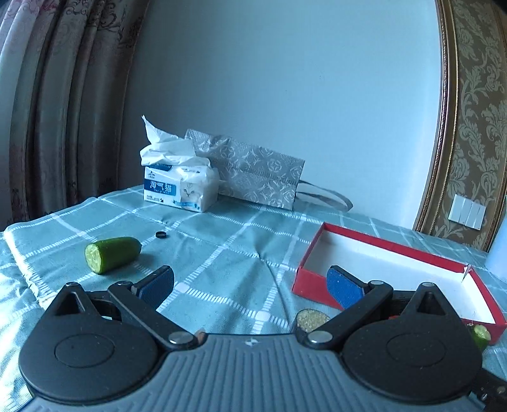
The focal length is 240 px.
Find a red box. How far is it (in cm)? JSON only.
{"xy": [363, 255], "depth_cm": 36.3}
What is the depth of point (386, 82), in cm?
61.7
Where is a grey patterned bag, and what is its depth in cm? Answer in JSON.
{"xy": [254, 173], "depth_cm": 52.3}
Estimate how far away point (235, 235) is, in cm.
36.1
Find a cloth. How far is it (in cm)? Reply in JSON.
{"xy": [234, 256], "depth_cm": 30.2}
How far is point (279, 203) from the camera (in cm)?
51.1
